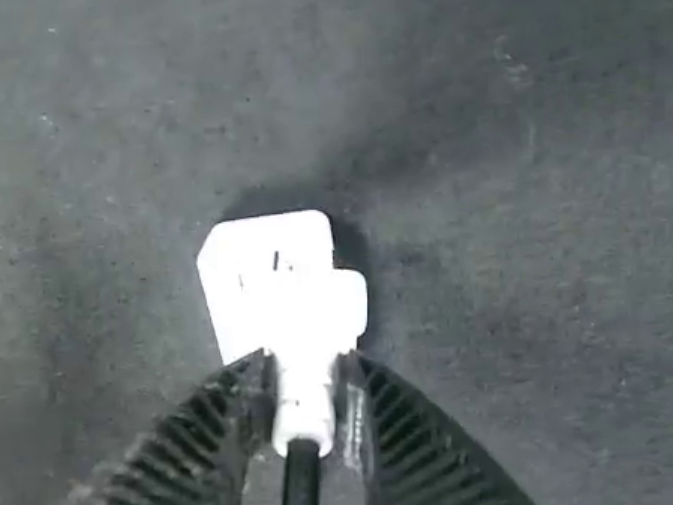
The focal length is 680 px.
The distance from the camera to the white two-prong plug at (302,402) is 0.128 meters.
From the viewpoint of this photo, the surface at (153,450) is 0.100 meters away.
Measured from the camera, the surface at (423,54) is 0.148 meters away.
